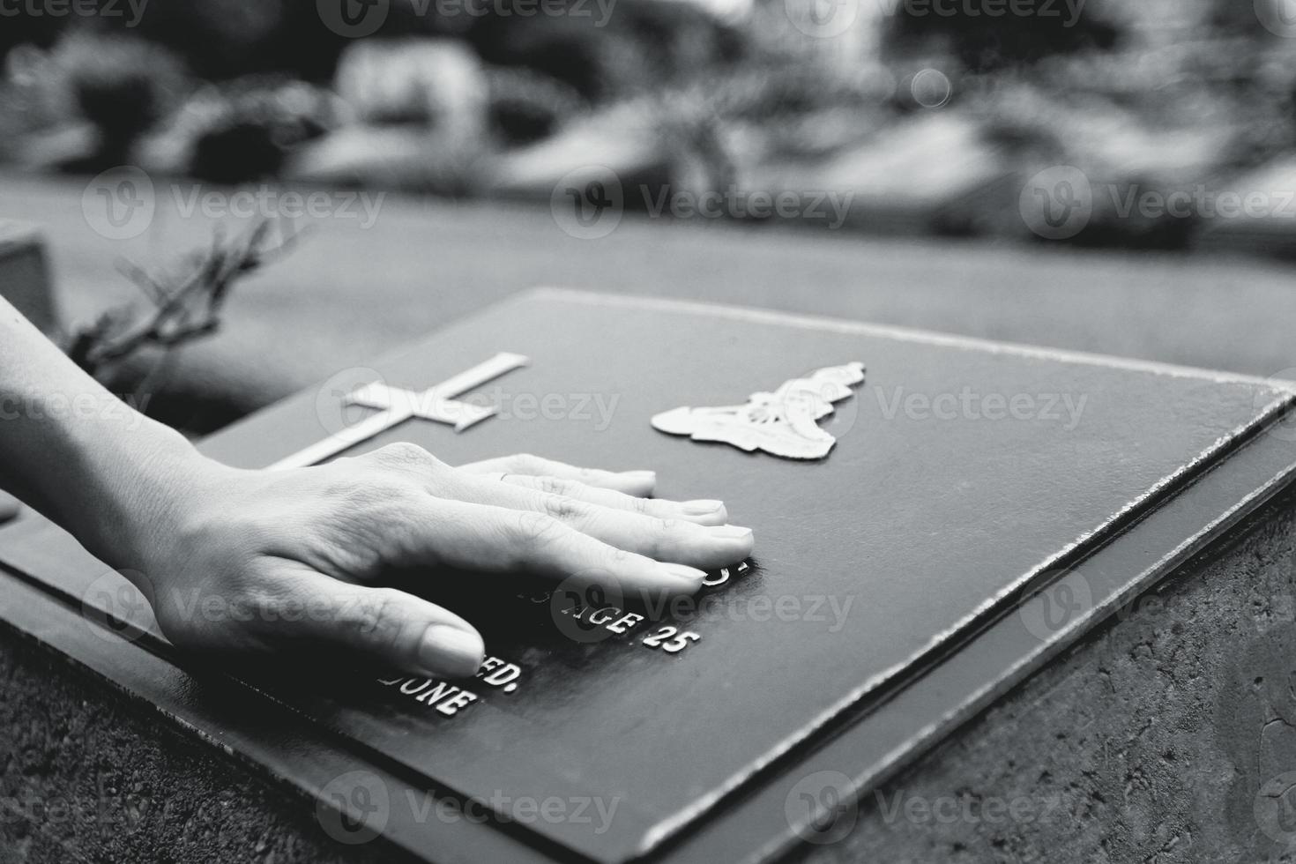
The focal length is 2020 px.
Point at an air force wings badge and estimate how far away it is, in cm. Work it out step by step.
Pixel: (771, 414)
Opposite edges: (655, 428), (862, 378)
Apparent span = √((862 - 655)² + (428 - 378)²) = 213 px
Real span ≈ 6.1 cm
Distance from the camera = focal length × real span / apparent span = 2020 × 6.1 / 213 = 57.8 cm
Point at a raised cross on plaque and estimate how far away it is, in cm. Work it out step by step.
Pixel: (410, 408)
Opposite edges: (272, 465), (526, 361)
Apparent span = √((526 - 272)² + (465 - 361)²) = 274 px
Real span ≈ 8.5 cm
Distance from the camera = focal length × real span / apparent span = 2020 × 8.5 / 274 = 62.7 cm
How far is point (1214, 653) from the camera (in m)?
0.52
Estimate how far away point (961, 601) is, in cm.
46.8
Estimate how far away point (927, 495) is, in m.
0.52
